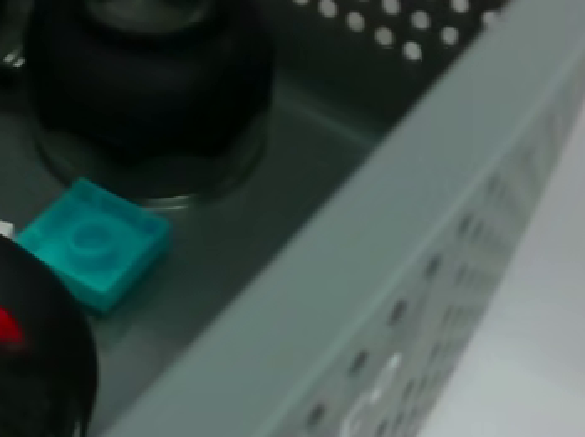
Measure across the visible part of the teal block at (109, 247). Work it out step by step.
Physical span ≈ 3.3 cm
Opposite edges: (59, 199), (140, 277)
Span in pixels = sqrt((140 - 59)^2 + (277 - 199)^2) = 112 px
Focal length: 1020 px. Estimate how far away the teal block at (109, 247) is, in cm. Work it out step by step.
Distance from the camera = focal length * physical span / span in pixels = 1020 * 3.3 / 112 = 30.1 cm
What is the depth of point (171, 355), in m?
0.273
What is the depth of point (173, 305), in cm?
28.3
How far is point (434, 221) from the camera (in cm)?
9.3
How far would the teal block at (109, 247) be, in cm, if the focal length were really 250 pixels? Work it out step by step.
Distance from the camera = focal length * physical span / span in pixels = 250 * 3.3 / 112 = 7.4 cm
